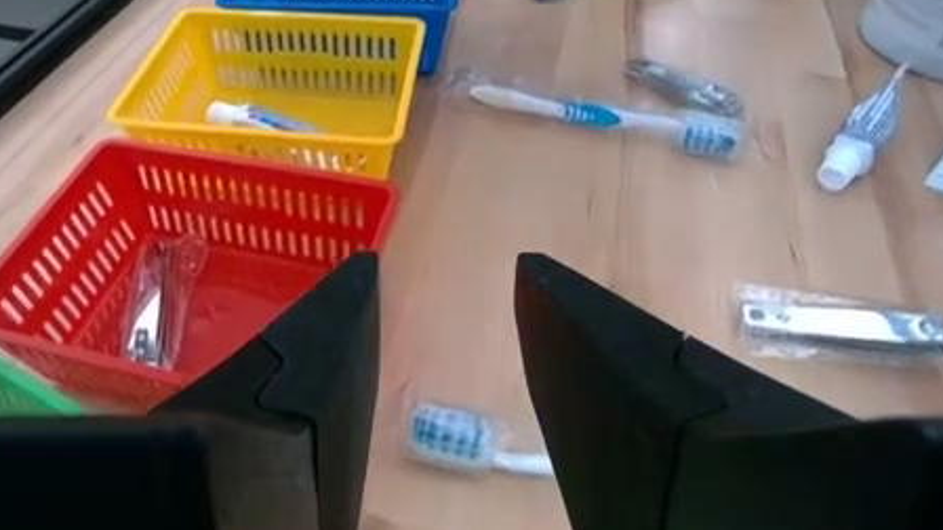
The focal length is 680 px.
Question: Tell me the sideways offset of the green basket at [26, 396] relative to the end effector.
Answer: 5.4 inches to the left

Question: Along the approach vector, what's the offset from the TCP to the toothbrush at [708, 135]?
Answer: About 10.8 inches

Question: is the toothbrush at [708, 135] left of the jaws
(Y/N)
Answer: N

Question: Give the vertical distance between the gripper's pointing direction and the green basket at [26, 396] in the hand-mounted camera view.
Answer: 3.9 inches down

Question: How much more must the gripper move forward for its fingers to be level with the green basket at [26, 396]?
Answer: About 3.9 inches

